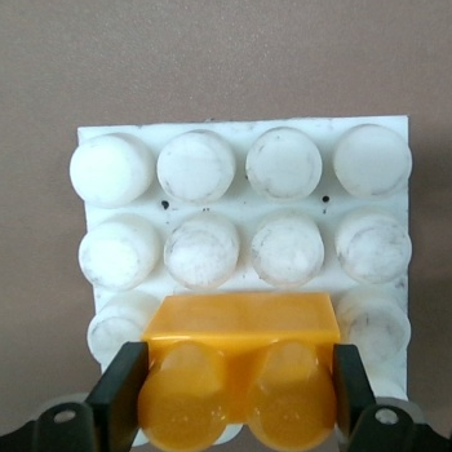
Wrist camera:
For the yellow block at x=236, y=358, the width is 2.0 inches.
